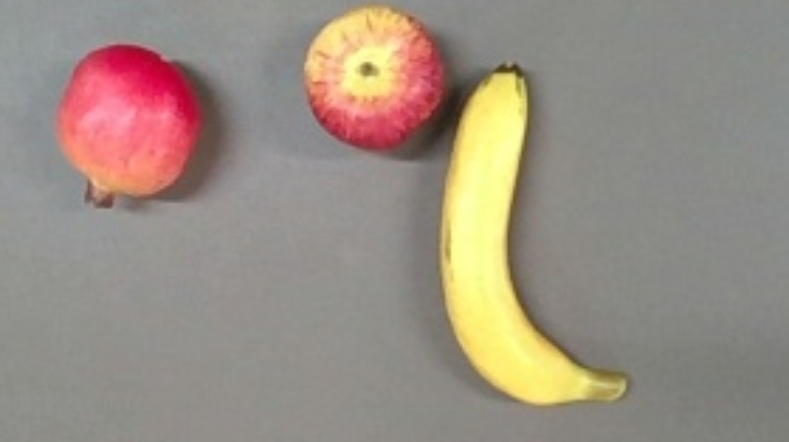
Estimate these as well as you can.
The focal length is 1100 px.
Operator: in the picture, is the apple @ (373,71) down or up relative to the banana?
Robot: up
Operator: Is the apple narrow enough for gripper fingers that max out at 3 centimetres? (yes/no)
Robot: no
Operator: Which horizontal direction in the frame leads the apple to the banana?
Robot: right
